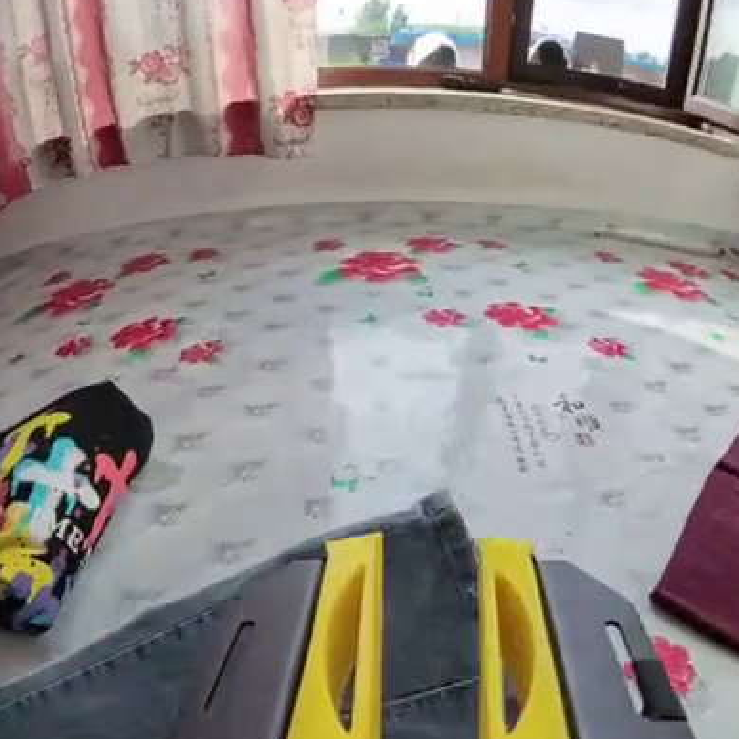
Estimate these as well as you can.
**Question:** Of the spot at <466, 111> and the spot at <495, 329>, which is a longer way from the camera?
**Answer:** The spot at <466, 111>.

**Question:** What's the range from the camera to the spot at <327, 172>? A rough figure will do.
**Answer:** 1754 millimeters.

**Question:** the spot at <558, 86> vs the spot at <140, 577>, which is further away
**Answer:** The spot at <558, 86>.

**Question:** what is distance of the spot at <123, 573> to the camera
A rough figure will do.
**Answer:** 607 millimeters.

